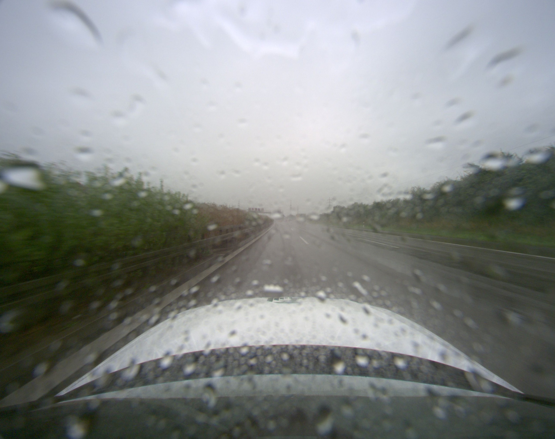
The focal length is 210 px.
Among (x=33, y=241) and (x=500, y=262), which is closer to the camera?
(x=33, y=241)

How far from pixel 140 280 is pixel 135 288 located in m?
0.37

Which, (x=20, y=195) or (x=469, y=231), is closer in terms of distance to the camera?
(x=20, y=195)

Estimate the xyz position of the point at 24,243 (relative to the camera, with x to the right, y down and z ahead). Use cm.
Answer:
(-324, 31, 262)

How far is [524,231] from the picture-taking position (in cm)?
1493

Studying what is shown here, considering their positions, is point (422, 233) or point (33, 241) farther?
point (422, 233)

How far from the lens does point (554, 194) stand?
14649mm

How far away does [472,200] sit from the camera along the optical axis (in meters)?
21.9

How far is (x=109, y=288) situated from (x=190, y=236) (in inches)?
139

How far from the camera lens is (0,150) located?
2.52 meters

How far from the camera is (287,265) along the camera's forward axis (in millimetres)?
6956

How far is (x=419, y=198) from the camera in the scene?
1176 inches

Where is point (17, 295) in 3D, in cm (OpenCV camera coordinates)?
(-318, 91, 250)

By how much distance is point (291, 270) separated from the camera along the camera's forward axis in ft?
20.5

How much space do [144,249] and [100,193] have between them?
1.73 m

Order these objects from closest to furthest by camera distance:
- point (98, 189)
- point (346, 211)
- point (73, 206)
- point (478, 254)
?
point (73, 206)
point (98, 189)
point (478, 254)
point (346, 211)

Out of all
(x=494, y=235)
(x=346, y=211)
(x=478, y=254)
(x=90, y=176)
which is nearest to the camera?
(x=90, y=176)

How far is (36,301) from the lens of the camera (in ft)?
8.64

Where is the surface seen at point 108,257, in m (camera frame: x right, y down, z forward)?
(-2.87, 0.64, 3.45)

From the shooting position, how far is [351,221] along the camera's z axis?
5085 cm

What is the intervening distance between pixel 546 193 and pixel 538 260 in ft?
39.9

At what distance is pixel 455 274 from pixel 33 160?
28.7ft

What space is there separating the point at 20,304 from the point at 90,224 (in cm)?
112
